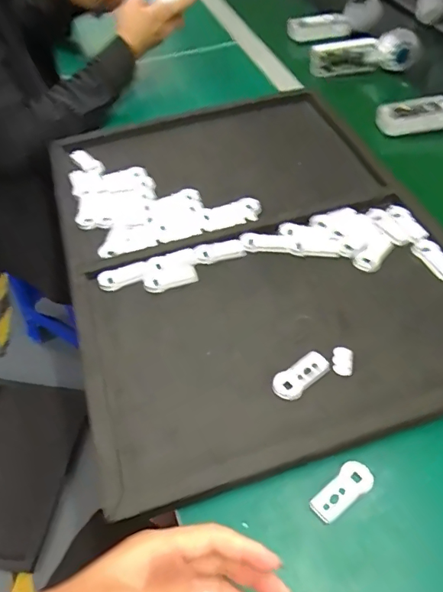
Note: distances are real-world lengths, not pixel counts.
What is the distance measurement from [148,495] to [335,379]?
19.6cm

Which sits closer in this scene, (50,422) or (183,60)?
(183,60)

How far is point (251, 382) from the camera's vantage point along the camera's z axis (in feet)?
1.451

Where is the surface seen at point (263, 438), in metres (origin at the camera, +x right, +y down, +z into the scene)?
(0.036, 0.123, 0.403)

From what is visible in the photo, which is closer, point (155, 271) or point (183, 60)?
point (155, 271)

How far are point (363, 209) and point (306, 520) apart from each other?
0.361 meters

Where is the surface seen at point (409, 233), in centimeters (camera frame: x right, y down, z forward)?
(21.9, -7.2, 54.7)

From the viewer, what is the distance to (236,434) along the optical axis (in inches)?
16.15

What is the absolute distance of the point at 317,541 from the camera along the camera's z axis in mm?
372

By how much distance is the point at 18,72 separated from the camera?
611mm

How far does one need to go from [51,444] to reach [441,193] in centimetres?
101.1

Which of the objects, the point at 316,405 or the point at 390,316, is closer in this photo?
the point at 316,405

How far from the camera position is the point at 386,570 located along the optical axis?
357 millimetres

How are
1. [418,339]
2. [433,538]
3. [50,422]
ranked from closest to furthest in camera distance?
[433,538] < [418,339] < [50,422]

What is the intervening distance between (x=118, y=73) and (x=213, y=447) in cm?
57.4

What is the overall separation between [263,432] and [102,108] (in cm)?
56.4

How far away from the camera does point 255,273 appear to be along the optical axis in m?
0.517

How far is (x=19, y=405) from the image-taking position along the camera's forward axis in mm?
1194

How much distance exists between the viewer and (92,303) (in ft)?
1.683

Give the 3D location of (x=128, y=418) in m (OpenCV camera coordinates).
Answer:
(-0.084, 0.111, 0.425)

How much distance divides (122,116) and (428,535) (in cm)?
68.9

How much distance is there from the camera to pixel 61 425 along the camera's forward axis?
1152 mm

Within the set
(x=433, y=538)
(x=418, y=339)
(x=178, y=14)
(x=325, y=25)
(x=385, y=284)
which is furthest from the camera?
(x=325, y=25)
